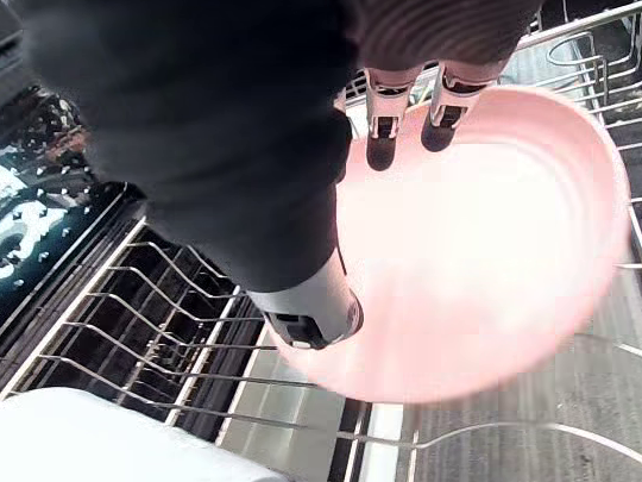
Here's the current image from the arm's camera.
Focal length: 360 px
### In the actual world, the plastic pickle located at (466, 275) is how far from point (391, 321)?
Can't see any plastic pickle.

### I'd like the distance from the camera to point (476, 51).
7.3 centimeters.

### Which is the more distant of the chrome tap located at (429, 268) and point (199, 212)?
Chrome tap not visible.

